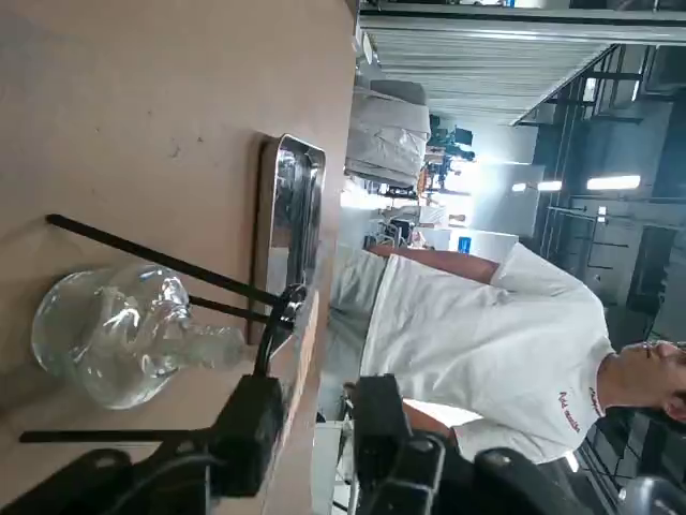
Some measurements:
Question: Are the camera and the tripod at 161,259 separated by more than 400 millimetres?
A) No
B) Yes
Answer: A)

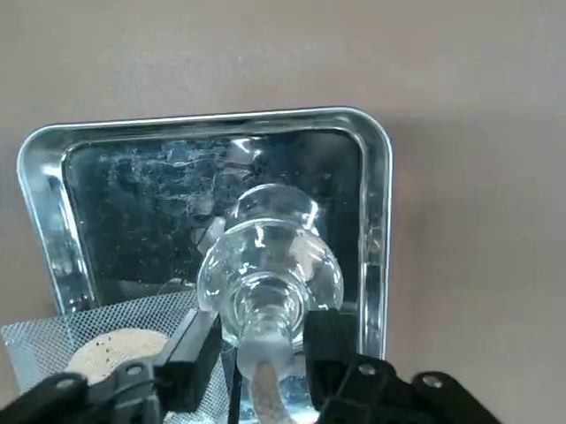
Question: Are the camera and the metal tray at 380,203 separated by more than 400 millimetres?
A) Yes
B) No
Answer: B)

